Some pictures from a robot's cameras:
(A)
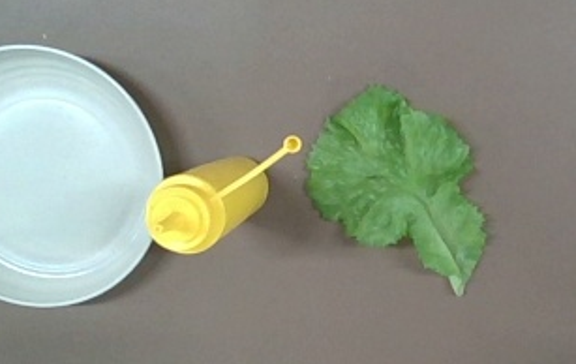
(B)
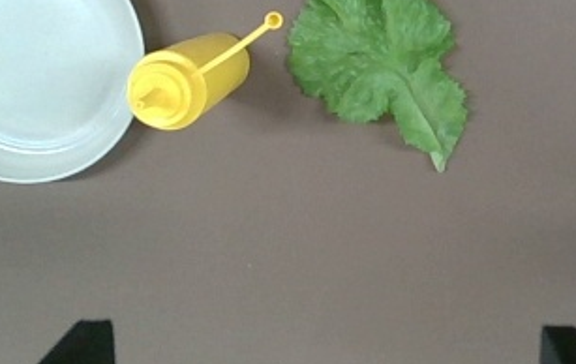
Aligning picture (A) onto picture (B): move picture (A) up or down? Up.
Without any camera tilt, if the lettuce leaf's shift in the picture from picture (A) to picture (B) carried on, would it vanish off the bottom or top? Top.
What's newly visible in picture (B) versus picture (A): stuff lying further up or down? Down.
